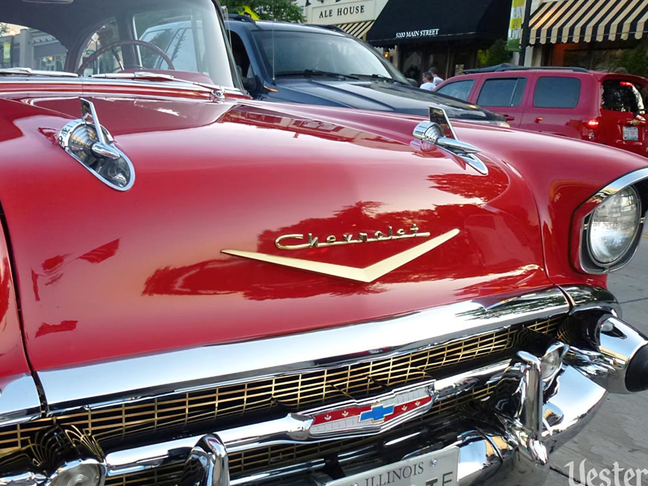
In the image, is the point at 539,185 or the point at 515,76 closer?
the point at 539,185

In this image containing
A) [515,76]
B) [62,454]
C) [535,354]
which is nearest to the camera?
[62,454]

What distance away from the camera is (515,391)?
166 centimetres

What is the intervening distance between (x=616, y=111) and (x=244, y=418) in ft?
29.0

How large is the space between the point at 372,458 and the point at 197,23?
1.80 m

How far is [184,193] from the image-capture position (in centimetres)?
129

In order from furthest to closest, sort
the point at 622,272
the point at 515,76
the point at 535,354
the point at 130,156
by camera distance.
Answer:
the point at 515,76, the point at 622,272, the point at 535,354, the point at 130,156

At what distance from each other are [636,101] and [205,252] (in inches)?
363

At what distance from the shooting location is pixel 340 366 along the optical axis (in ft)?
4.46

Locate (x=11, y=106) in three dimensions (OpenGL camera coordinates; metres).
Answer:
(-0.70, 0.30, -1.58)

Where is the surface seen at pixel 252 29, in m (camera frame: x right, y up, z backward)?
(-0.61, 1.82, -6.04)

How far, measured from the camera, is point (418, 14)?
57.5 feet

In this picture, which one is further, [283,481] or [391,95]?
[391,95]

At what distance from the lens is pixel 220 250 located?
4.22ft

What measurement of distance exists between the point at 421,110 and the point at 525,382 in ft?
13.0

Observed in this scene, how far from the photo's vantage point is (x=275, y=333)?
1.32 metres

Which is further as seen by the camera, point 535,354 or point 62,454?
point 535,354

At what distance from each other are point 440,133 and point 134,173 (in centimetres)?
93

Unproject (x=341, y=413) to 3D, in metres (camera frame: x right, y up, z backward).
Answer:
(0.03, -0.33, -1.38)

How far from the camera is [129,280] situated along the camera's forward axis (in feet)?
3.97

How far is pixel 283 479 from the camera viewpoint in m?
1.35

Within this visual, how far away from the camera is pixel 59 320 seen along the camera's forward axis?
3.77ft

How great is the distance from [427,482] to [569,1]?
16.1 meters
